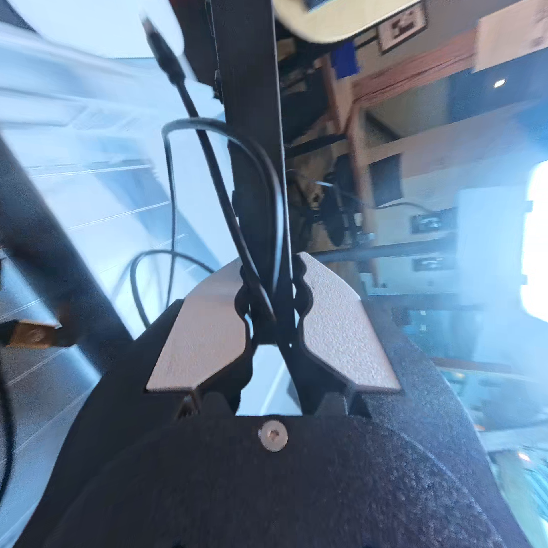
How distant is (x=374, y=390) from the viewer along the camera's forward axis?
6.2 centimetres

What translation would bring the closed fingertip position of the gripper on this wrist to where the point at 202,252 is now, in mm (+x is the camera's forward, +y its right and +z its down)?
(122, -83, -16)

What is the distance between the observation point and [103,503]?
41mm

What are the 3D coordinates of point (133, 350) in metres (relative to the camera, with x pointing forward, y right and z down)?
(0.073, -0.045, 0.024)

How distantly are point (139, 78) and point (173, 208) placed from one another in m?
0.139

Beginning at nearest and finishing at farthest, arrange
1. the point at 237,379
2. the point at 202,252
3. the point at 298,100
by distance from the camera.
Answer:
the point at 237,379 → the point at 202,252 → the point at 298,100

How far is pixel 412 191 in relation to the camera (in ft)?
13.888

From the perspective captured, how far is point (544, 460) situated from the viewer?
12.631ft

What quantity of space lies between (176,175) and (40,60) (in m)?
0.170

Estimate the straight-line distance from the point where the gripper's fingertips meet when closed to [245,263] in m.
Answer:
0.053

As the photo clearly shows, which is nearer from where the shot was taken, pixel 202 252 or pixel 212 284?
pixel 212 284

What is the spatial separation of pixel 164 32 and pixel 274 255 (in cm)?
30.1

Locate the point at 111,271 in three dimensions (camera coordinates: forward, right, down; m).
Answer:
(0.180, -0.128, -0.002)

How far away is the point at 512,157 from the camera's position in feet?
11.431

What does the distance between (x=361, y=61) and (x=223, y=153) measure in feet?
7.931

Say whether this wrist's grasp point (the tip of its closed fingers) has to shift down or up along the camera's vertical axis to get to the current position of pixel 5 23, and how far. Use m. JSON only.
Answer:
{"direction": "up", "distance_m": 0.144}

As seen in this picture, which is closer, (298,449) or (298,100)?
(298,449)

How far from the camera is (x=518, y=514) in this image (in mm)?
3602

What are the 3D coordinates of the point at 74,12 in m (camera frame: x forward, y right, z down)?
(0.169, -0.146, -0.192)

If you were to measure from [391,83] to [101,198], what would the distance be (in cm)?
240.2

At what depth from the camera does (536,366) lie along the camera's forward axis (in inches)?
12.26

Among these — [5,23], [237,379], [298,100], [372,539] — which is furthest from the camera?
[298,100]

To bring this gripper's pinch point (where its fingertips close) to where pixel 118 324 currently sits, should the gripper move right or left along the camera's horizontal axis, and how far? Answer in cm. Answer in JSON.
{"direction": "left", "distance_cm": 7.3}

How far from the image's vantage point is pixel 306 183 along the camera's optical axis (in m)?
2.733

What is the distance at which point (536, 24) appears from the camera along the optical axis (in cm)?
142.0

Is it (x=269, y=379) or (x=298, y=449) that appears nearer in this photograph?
(x=298, y=449)

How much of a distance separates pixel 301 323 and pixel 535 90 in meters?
5.116
